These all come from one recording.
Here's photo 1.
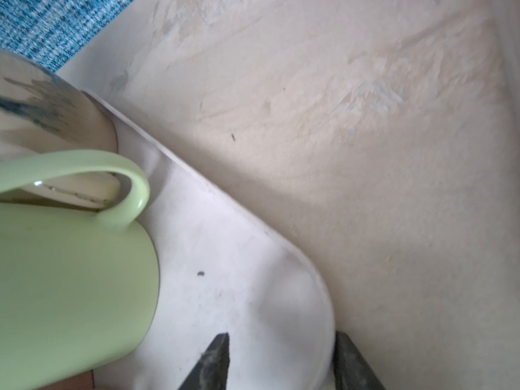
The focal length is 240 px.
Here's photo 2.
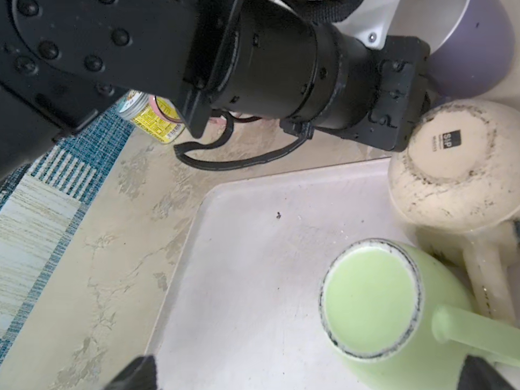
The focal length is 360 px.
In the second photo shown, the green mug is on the right.
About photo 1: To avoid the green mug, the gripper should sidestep right.
